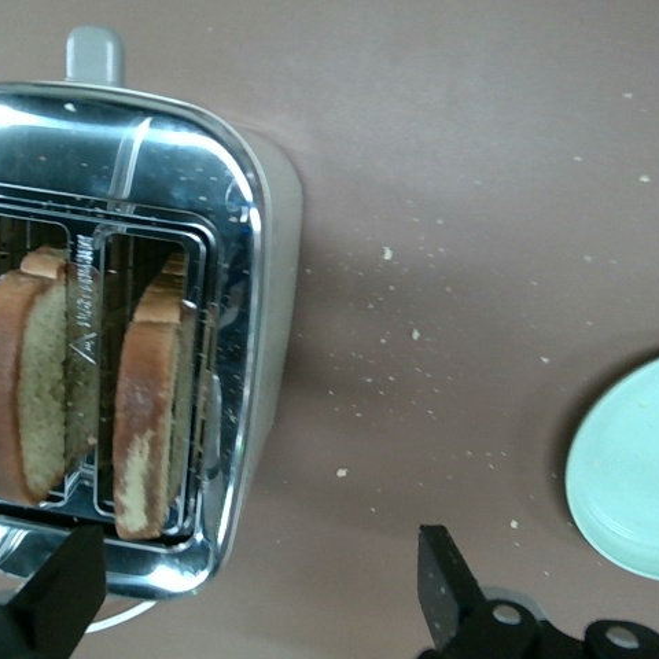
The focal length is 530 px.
Question: Which way should the gripper move sideways to bump into the toaster, right or left, from the camera's view?
a. right
b. left
Answer: b.

Question: A crop window starts centred on the image; to bring it closer to the toaster, should it slide right or left?
a. left
b. right
Answer: a.

